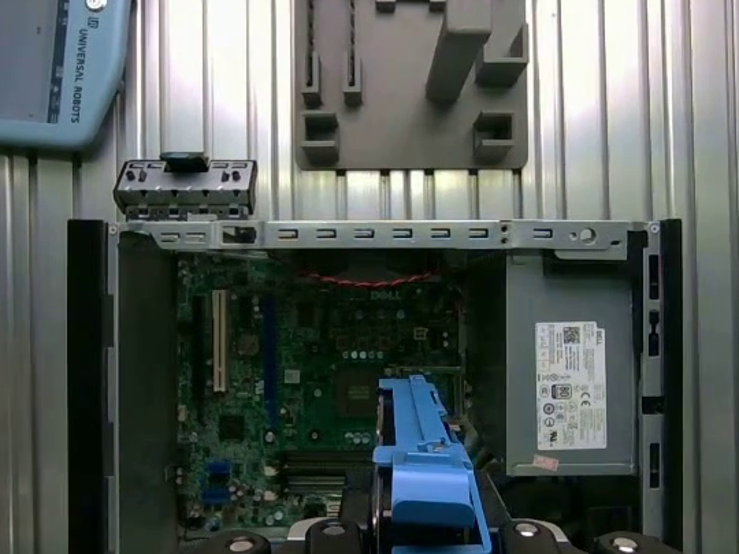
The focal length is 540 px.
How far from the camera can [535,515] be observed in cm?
46.8

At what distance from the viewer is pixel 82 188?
0.496 m

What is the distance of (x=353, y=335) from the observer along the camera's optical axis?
46.8 centimetres

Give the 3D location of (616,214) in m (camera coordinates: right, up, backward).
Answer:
(0.225, 0.057, -0.486)

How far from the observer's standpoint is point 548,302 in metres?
0.326

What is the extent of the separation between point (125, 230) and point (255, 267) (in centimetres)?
15.6

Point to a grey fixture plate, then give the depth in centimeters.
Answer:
(413, 73), 48.3 centimeters

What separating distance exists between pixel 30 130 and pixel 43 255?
0.109 m

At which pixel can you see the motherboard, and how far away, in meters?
(303, 386), 0.469 meters

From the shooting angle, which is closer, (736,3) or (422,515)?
(422,515)

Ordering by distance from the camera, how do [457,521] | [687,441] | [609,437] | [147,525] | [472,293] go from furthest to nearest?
[687,441], [472,293], [147,525], [609,437], [457,521]

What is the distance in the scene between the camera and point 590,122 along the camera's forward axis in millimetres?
489

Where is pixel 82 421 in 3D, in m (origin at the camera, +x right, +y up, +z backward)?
(-0.166, -0.084, -0.315)

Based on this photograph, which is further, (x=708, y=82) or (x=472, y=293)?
(x=708, y=82)

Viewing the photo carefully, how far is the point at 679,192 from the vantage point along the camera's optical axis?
0.485m

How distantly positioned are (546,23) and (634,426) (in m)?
0.365

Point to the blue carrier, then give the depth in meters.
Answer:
(427, 473), 0.120 meters

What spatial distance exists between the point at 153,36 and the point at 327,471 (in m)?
0.419

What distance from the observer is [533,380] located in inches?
12.82

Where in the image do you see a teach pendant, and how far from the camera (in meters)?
(32, 45), 0.467 meters

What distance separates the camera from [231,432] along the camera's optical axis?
1.529 feet
